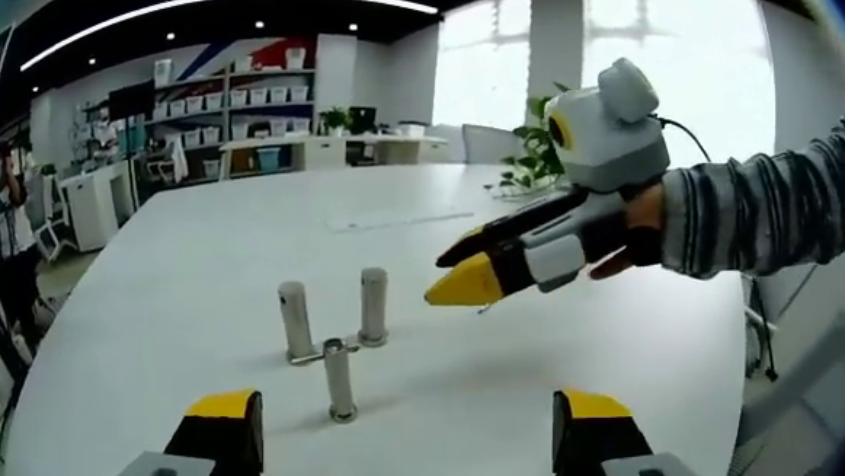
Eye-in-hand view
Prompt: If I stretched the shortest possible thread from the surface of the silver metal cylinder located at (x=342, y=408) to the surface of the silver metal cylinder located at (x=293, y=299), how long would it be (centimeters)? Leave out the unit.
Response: 5.3

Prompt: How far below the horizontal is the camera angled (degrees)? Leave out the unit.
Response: 21

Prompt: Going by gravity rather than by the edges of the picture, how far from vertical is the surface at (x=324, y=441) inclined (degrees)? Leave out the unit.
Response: 90

